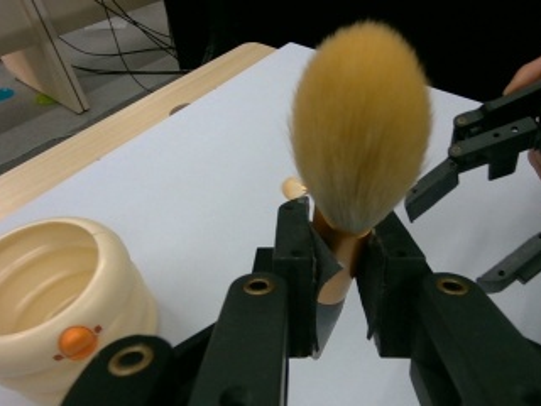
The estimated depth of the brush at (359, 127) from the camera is 2.4 in.
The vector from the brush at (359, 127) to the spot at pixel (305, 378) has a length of 10.1 in.
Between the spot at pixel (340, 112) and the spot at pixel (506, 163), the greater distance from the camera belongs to the spot at pixel (506, 163).
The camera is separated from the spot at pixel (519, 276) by 6.8 in.
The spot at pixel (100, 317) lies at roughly 8.8 in from the camera.
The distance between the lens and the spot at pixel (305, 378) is 10.8 in.
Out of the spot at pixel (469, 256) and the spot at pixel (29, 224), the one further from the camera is the spot at pixel (469, 256).
